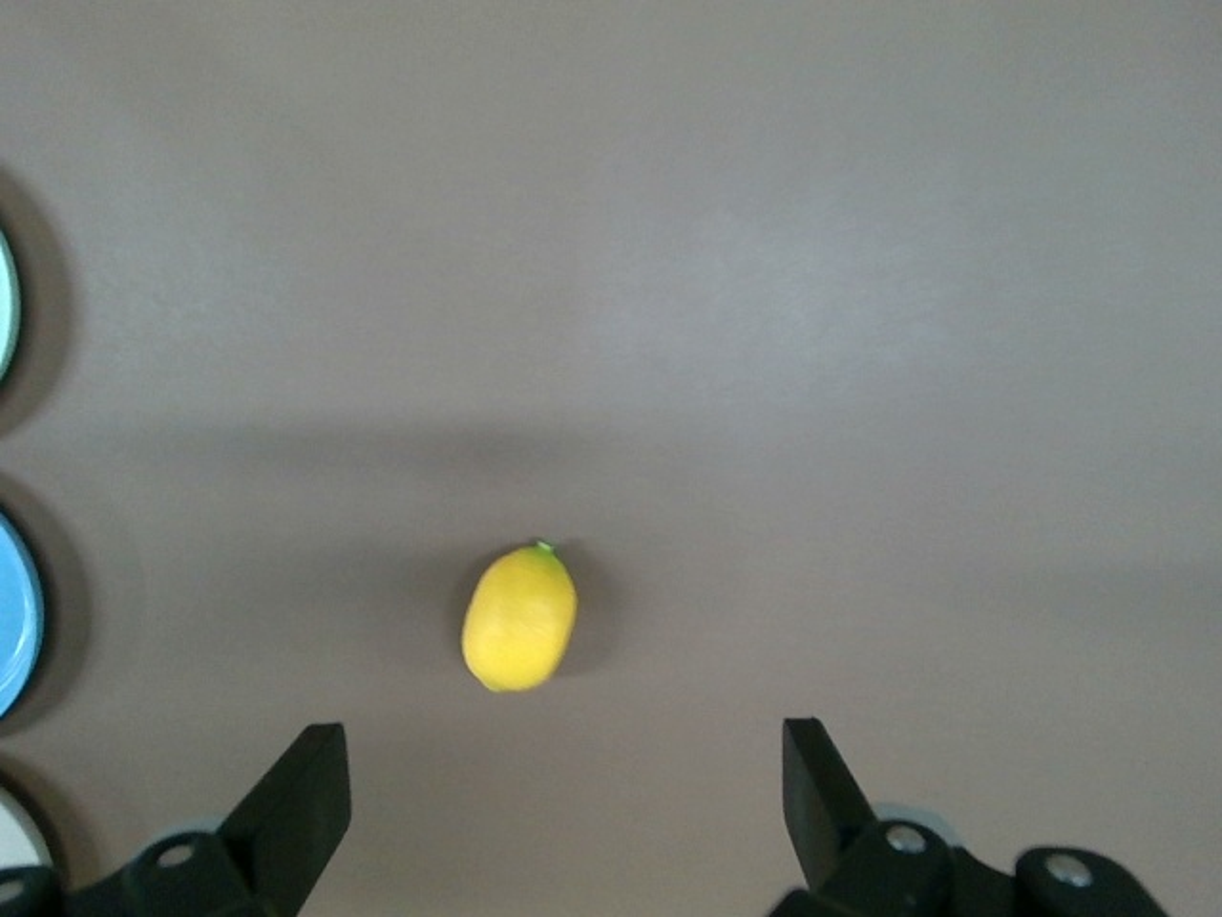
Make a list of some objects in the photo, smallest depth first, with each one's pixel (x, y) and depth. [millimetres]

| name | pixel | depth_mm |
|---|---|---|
| yellow lemon | [520, 618] | 418 |
| blue plate | [10, 298] | 447 |
| blue plate | [21, 602] | 473 |

